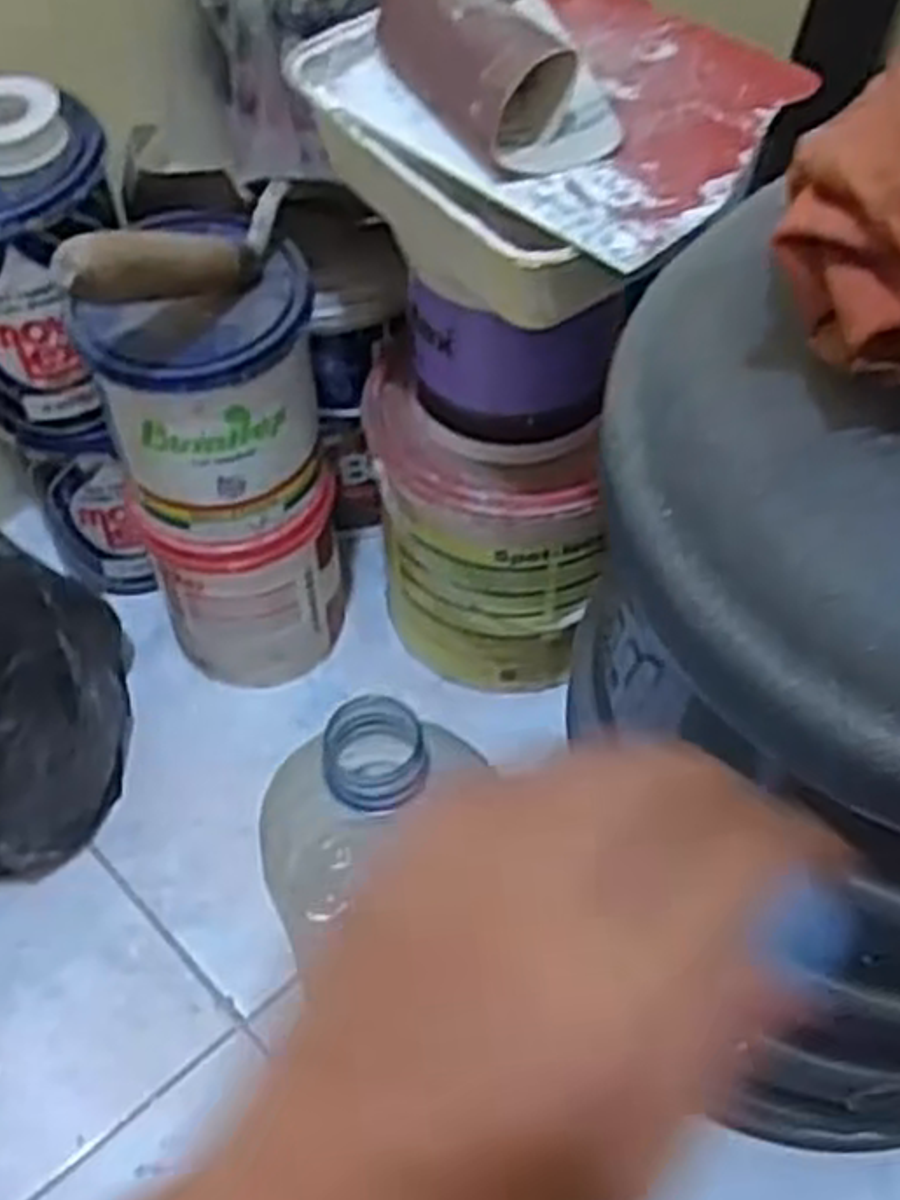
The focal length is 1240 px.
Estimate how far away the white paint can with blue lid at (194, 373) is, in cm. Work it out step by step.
Edges: (188, 298), (258, 532)
True size ≈ 11.9 cm
Size in pixels = √((258 − 188)² + (532 − 298)²) = 244 px
Depth = focal length × true size ÷ size in pixels = 1240 × 11.9 ÷ 244 = 60.5 cm
